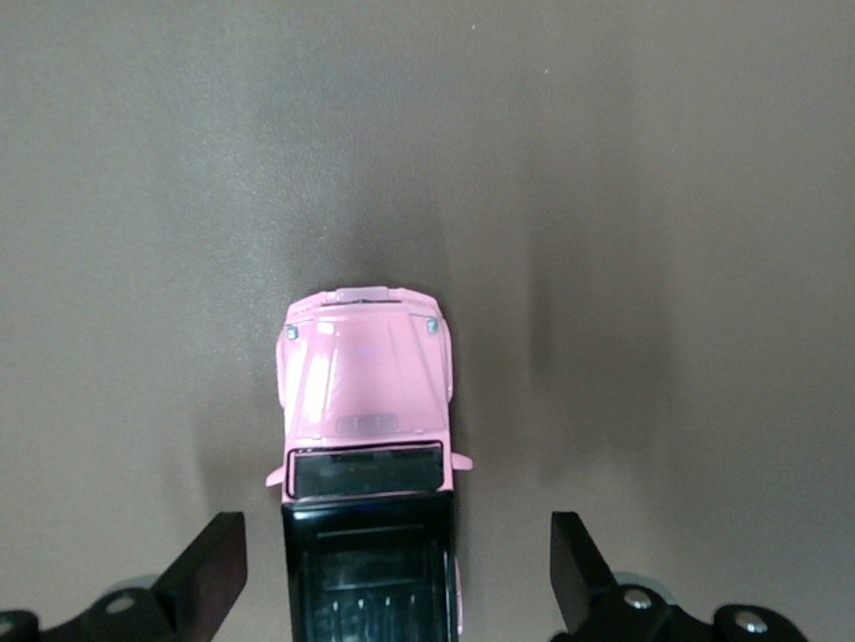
> How far must the arm move sideways so the gripper is aligned with the pink jeep toy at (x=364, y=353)?
left by 0.8 centimeters
